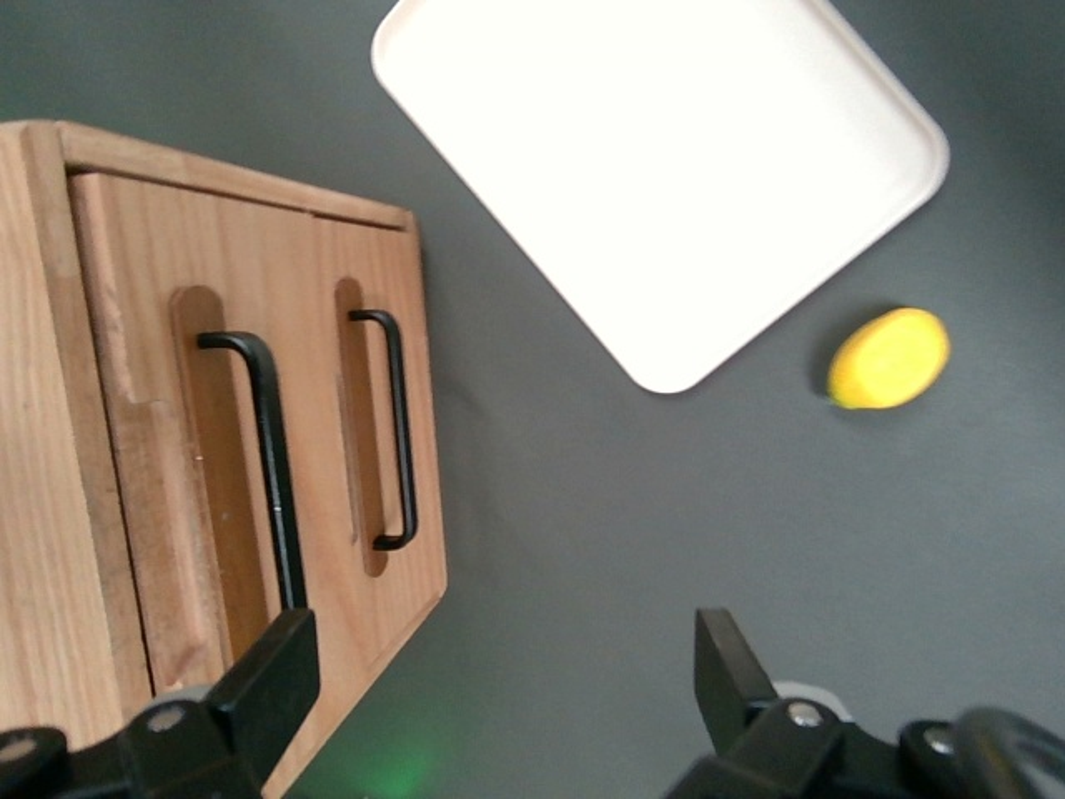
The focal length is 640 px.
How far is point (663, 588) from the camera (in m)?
0.55
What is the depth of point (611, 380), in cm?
53.0
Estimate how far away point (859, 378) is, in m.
0.45
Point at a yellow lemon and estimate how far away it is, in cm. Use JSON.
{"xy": [889, 358], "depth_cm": 44.1}
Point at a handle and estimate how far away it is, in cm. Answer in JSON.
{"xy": [272, 483], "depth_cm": 30.1}
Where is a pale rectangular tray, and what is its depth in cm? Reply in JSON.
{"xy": [666, 168], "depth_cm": 48.8}
